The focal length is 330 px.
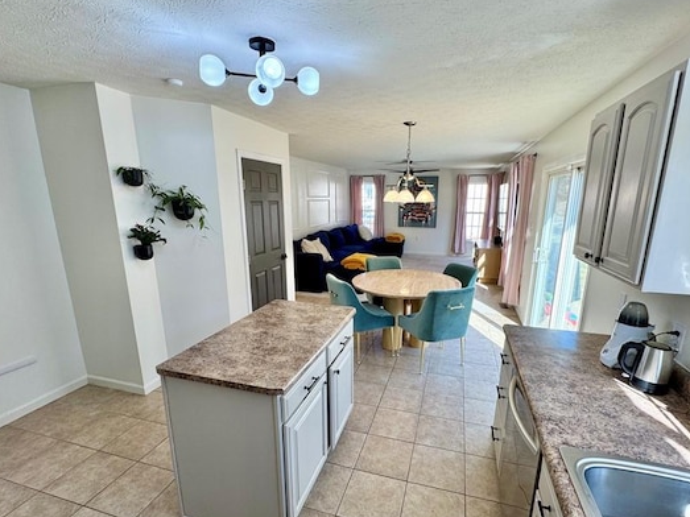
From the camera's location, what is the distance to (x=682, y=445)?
0.97 m

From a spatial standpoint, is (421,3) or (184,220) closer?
(421,3)

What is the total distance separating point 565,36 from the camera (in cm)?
157

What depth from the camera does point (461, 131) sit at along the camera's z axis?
374 centimetres

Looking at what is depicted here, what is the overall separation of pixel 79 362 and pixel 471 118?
4098 millimetres

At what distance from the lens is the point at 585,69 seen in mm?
1953

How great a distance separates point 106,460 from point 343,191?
24.8ft

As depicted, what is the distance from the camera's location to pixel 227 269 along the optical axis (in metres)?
3.15

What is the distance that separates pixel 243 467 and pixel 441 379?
6.50 feet

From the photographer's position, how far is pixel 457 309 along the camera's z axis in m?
2.81

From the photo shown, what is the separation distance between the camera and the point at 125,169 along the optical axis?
261 cm

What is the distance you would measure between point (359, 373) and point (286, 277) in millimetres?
1719

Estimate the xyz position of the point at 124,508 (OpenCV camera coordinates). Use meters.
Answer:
(-1.14, 1.31, 1.72)

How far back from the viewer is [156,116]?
2784 mm

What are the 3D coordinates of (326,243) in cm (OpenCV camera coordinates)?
(-34, -27, 672)

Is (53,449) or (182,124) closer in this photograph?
(53,449)

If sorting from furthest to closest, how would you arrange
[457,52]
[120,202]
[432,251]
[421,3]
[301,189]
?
[432,251] > [301,189] > [120,202] > [457,52] > [421,3]

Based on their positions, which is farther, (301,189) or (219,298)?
(301,189)

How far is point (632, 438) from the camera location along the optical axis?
1.00m

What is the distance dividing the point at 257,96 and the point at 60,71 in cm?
150

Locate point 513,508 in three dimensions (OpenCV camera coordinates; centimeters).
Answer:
(69, 102, 127)

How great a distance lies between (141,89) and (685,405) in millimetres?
3551

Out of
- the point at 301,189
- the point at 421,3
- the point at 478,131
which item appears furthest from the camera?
the point at 301,189
